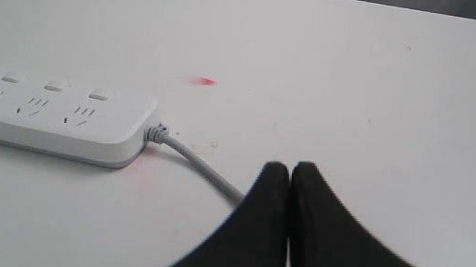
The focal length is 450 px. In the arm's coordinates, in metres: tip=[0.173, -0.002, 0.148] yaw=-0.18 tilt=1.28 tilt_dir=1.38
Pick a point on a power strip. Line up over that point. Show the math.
Power strip: pixel (78, 121)
Where the gripper would land: below the picture
Gap right in the picture ≈ -0.156 m
Gap up in the picture ≈ 0.201 m
Picture right, in the arm's axes = (cos(yaw), sin(yaw)) = (cos(-0.18), sin(-0.18)) = (0.984, -0.179)
Picture up, in the arm's axes = (-sin(yaw), cos(yaw)) = (0.179, 0.984)
Move = gap right × picture right + gap up × picture up = -0.156 × (0.984, -0.179) + 0.201 × (0.179, 0.984) = (-0.118, 0.226) m
Goal = tip + move = (0.173, -0.002) + (-0.118, 0.226) = (0.055, 0.224) m
Distance to move = √((-0.118)² + 0.226²) = 0.255 m
Already lined up (within 0.02 m)? 0.255 ≥ 0.02, so no
